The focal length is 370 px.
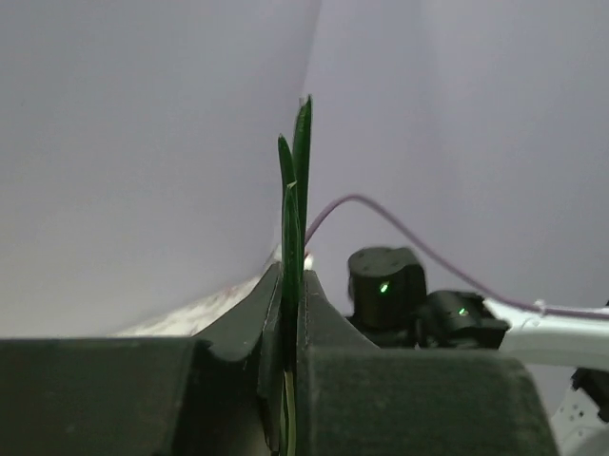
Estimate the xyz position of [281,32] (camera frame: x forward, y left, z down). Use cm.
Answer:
(83.8, 5.8, -45.3)

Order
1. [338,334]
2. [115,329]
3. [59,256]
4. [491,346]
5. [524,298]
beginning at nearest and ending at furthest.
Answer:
[338,334] → [491,346] → [59,256] → [524,298] → [115,329]

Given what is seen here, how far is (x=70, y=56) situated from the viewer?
0.547m

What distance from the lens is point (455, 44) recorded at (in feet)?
2.434

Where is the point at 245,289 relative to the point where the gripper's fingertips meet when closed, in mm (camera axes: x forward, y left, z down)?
(951, 174, 149)

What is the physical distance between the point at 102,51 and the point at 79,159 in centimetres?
17.6

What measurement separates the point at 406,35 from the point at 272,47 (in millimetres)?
295

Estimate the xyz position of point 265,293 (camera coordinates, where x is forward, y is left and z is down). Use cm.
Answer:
(11.2, 1.3, 1.8)

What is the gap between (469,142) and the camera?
30.15 inches

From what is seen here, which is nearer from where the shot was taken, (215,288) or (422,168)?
(422,168)

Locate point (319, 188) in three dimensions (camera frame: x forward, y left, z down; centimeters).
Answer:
(102.7, -3.4, -12.1)

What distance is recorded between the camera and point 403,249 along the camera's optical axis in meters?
0.368

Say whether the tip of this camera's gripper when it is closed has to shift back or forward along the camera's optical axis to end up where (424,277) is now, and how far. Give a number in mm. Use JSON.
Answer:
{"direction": "forward", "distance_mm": 205}

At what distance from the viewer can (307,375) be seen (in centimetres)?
3.2

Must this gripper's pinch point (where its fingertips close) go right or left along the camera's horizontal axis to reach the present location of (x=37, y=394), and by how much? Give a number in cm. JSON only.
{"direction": "left", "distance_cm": 1.6}

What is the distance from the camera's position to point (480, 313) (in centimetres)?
38.2

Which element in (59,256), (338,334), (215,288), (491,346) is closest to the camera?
(338,334)

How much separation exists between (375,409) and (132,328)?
947 mm

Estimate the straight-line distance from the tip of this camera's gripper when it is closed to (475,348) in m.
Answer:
0.284

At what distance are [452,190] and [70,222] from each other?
75.2 cm

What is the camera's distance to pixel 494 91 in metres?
0.720

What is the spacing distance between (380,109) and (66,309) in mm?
788

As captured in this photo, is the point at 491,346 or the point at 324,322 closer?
the point at 324,322

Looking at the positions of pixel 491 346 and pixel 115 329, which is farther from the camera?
pixel 115 329

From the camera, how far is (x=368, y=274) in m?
0.339

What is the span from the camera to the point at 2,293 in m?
0.610

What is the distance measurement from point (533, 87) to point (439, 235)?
341 millimetres
